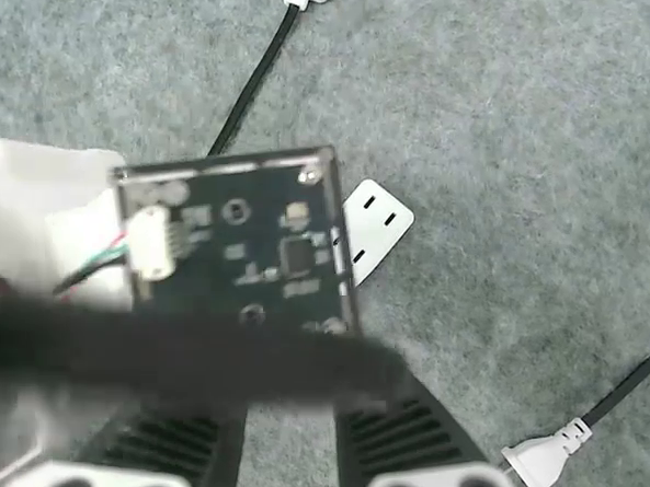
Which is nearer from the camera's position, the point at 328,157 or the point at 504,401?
the point at 328,157

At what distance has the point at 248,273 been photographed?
91 millimetres

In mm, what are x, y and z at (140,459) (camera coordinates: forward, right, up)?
(79, -29, -34)

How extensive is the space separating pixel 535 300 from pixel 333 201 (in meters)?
0.188

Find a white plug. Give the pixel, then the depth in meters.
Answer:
(540,463), 0.237 meters

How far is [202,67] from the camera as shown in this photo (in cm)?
26.5

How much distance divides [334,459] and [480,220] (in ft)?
0.447

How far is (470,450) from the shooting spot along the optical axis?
83mm

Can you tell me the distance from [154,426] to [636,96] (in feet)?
0.901

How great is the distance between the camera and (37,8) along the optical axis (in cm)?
27.3

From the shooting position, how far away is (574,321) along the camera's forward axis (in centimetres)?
24.6

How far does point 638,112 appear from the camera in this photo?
256mm

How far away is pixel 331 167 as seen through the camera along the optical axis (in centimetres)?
9.2

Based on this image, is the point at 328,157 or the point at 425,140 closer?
the point at 328,157

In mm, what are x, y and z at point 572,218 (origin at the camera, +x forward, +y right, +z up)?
(251, 122, 13)

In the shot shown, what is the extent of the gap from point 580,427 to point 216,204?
0.227 metres

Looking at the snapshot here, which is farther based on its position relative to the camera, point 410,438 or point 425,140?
point 425,140

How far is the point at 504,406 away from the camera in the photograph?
24.3cm
